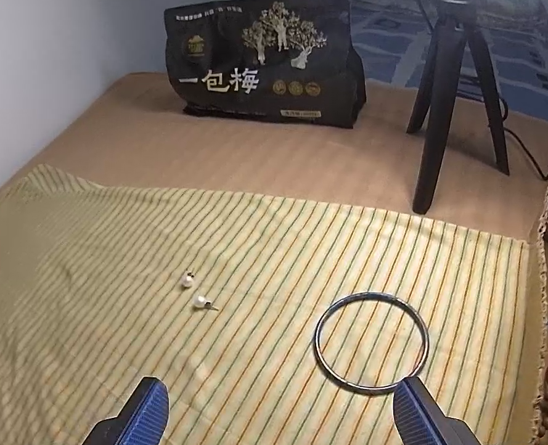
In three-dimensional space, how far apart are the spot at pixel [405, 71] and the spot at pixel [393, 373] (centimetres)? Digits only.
49.7

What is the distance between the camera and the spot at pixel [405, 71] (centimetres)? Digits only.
54.2

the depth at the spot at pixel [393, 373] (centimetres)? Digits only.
19.5

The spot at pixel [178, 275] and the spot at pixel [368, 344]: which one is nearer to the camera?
spot at pixel [368, 344]

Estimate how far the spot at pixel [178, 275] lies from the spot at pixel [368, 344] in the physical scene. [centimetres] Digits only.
14.6

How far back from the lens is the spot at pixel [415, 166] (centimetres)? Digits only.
34.2

